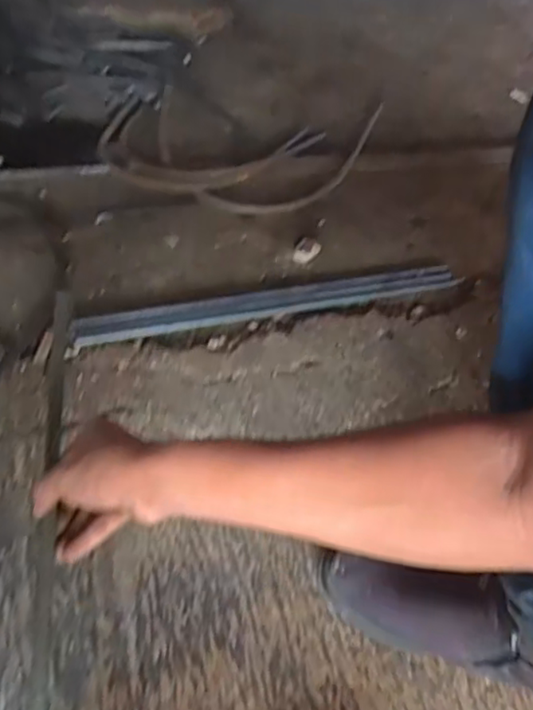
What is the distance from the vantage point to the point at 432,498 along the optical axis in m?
0.35

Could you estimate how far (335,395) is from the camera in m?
0.73

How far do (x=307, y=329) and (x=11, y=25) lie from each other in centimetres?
89.9

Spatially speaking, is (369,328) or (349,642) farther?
(369,328)

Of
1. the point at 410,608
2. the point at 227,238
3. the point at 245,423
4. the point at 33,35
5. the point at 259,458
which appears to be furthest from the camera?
the point at 33,35

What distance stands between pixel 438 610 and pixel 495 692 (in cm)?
10.2

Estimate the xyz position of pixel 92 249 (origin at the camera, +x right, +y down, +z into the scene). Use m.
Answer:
(-0.235, -0.142, 0.874)

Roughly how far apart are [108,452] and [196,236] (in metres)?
0.52

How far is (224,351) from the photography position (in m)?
0.76

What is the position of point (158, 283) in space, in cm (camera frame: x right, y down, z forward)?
(-14.2, -9.4, 85.1)

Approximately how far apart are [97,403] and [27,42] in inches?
34.29

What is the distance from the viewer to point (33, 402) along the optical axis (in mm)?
692

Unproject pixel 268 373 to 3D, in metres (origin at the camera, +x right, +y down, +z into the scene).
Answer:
(0.003, 0.022, 0.740)

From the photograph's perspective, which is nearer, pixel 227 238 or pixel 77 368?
pixel 77 368

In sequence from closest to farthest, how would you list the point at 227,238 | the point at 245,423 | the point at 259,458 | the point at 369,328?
the point at 259,458, the point at 245,423, the point at 369,328, the point at 227,238

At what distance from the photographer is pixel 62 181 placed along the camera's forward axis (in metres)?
0.95

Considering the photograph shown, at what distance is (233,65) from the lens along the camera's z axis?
4.747 ft

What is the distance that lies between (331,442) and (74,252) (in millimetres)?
584

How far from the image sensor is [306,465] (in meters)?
0.39

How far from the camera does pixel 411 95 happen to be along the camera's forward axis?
4.508ft

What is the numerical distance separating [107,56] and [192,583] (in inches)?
41.93

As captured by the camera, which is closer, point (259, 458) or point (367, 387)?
point (259, 458)

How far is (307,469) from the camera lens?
38.7 centimetres
